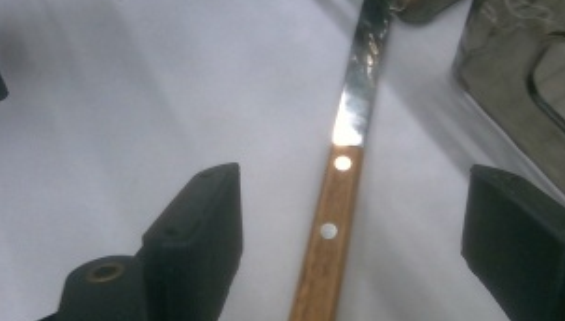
<question>For the log: distance between the brown wooden-handled knife near (323, 249) and the spot at (213, 146), in mm? Number only.</question>
<answer>69</answer>
<question>Please identify which of the spot at (273, 159) and the brown wooden-handled knife near (323, 249) is nearest the camera.</question>
<answer>brown wooden-handled knife near (323, 249)</answer>
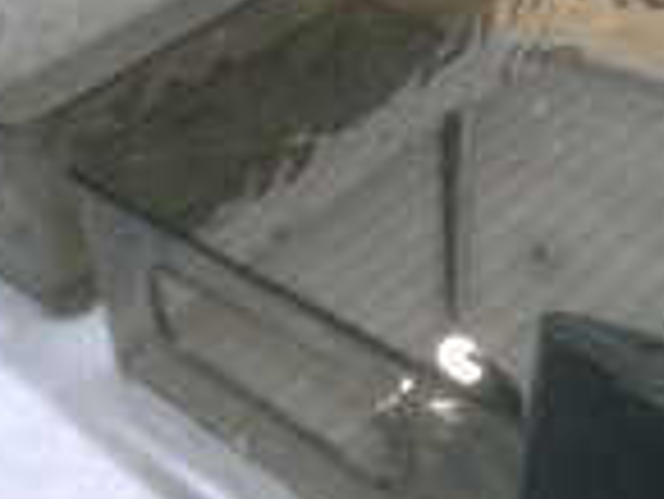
<question>For the log: distance between the spot at (299, 139) and the spot at (446, 189), in mm? Number only.</question>
<answer>63</answer>
<question>Please identify which of the spot at (11, 254) and the spot at (446, 189) is nearest the camera.</question>
<answer>spot at (11, 254)</answer>
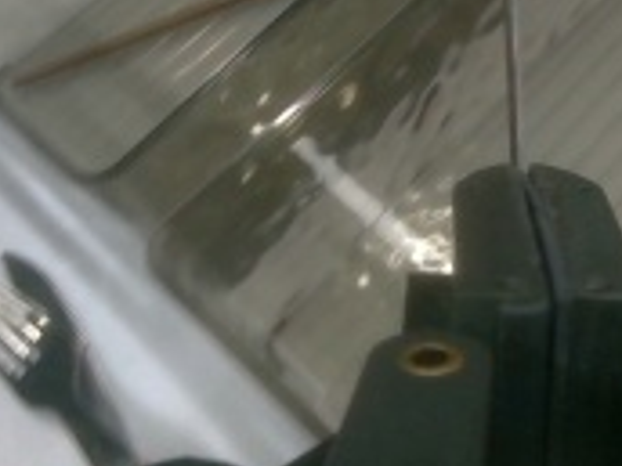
<question>For the log: distance between the spot at (34, 153) and the spot at (522, 366), in mm? Number only.</question>
<answer>282</answer>
<question>Please identify which of the spot at (37, 63) and the spot at (338, 456) is nearest the camera.</question>
<answer>spot at (338, 456)</answer>
